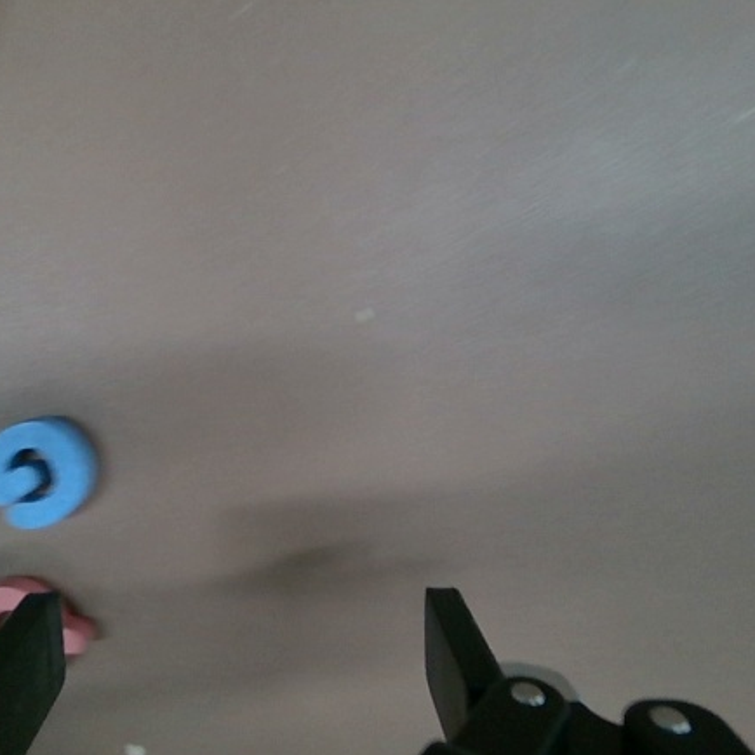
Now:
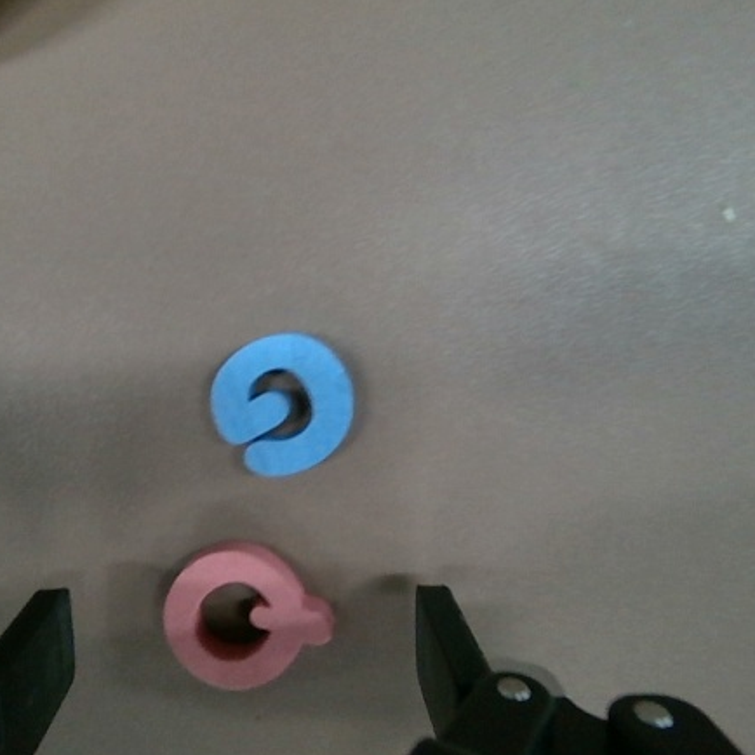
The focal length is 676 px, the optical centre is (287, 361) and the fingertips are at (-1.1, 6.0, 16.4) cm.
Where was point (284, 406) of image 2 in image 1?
[35, 475]
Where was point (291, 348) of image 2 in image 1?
[35, 432]
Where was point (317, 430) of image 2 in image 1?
[61, 493]
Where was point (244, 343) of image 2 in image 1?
[6, 426]
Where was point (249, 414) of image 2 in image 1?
[7, 484]
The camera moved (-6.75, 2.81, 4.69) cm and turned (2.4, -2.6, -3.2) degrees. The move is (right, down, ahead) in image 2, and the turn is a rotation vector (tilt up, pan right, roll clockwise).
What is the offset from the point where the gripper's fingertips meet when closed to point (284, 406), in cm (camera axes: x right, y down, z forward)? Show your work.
In image 1: (35, 475)
Lens distortion: small
Without the rotation = (35, 475) rotated by (-2.4, 2.6, 3.2) degrees = (61, 489)
Shift in x = 61 - 284 = -223 px
Pixels from centre = 61 - 287 = -226 px
Depth = (focal length × move right - pixels from centre × move ahead) / shift = (676 × (-6.75) - (-226) × 4.69) / (-223) = (-4563 - (-1059.94)) / (-223) = -3503.06 / (-223) = 15.7 cm
Right of the camera = (x - centre x) × depth / focal length = (284 - 287) × 15.7 / 676 = -0.1 cm
Down from the camera = (y - centre y) × depth / focal length = (406 - 361) × 15.7 / 676 = 1.0 cm
From the fingertips = (right, down, depth) - fingertips = (-0.1, 1.0, 15.7) - (-1.1, 6.0, 16.4) = (1.0, -5.0, -0.7) cm
Between the fingers? no
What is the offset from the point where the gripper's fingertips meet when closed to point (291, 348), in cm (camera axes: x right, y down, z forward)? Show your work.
In image 1: (35, 432)
Lens distortion: small
Without the rotation = (35, 432) rotated by (-2.4, 2.6, 3.2) degrees = (64, 446)
Shift in x = 64 - 291 = -227 px
Pixels from centre = 64 - 287 = -223 px
Depth = (focal length × move right - pixels from centre × move ahead) / shift = (676 × (-6.75) - (-223) × 4.69) / (-227) = (-4563 - (-1045.87)) / (-227) = -3517.13 / (-227) = 15.5 cm
Right of the camera = (x - centre x) × depth / focal length = (291 - 287) × 15.5 / 676 = 0.1 cm
Down from the camera = (y - centre y) × depth / focal length = (348 - 361) × 15.5 / 676 = -0.3 cm
From the fingertips = (right, down, depth) - fingertips = (0.1, -0.3, 15.5) - (-1.1, 6.0, 16.4) = (1.2, -6.3, -0.9) cm
Between the fingers? no
